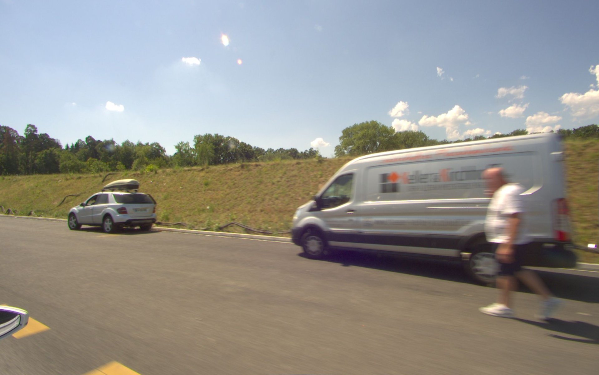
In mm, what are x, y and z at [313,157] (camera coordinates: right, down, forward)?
(770, -1916, 16896)

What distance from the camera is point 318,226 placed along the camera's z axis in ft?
24.4

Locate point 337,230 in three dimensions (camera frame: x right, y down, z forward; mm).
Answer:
(859, 829, 7068)

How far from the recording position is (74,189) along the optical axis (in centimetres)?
2794

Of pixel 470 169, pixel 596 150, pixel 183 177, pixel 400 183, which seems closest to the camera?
pixel 470 169

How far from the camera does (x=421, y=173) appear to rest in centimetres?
596

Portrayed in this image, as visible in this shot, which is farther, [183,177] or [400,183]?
[183,177]

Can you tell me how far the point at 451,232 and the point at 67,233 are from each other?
14.3 metres

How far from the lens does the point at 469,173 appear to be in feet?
17.8

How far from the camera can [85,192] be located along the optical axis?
1032 inches

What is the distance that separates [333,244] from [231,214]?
841cm

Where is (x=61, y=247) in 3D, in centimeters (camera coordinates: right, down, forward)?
(-712, 155, 914)

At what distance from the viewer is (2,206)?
2905cm

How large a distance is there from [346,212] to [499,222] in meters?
3.44

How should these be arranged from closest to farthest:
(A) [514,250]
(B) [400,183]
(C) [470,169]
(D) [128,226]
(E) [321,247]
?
(A) [514,250], (C) [470,169], (B) [400,183], (E) [321,247], (D) [128,226]

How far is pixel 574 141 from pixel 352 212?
424 inches

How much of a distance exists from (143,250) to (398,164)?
7307mm

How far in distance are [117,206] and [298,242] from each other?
9.26 metres

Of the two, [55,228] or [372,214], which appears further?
[55,228]

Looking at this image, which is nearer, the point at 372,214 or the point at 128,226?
the point at 372,214

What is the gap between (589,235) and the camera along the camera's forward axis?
7999mm

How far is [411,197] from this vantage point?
19.8 ft

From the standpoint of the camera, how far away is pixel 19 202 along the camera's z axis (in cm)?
2933
